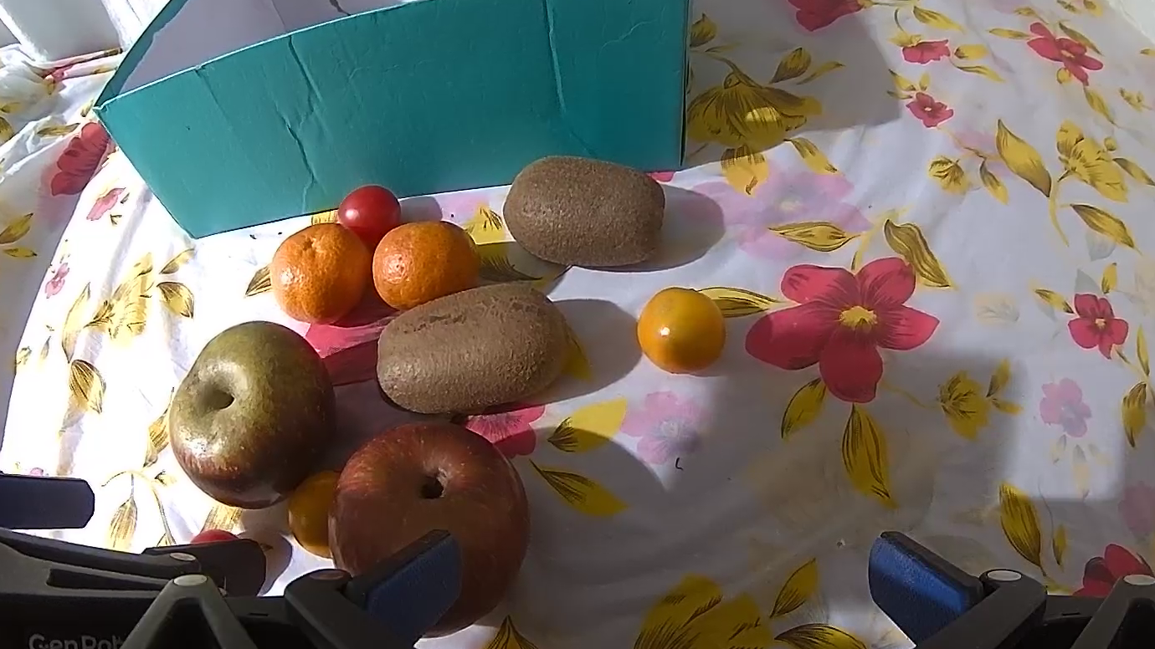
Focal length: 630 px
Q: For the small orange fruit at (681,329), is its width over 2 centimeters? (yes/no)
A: yes
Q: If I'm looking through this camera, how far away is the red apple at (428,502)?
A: about 17.0 centimeters
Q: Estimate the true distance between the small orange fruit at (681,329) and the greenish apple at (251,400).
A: about 15.3 centimeters
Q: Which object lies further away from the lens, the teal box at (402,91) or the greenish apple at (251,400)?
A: the teal box
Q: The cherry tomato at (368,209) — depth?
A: about 25.0 centimeters
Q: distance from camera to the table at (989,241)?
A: about 27.3 centimeters
